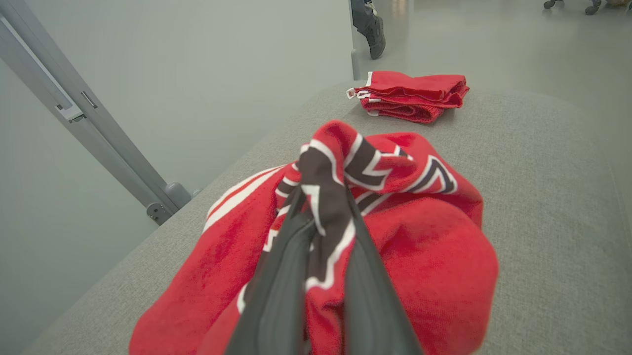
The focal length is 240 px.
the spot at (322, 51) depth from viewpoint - 944 mm
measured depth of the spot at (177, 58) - 546 mm
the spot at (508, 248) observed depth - 215 mm
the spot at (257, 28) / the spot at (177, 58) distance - 259 mm
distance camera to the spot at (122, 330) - 215 mm
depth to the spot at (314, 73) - 940 mm
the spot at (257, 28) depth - 692 mm
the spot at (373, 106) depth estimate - 385 mm
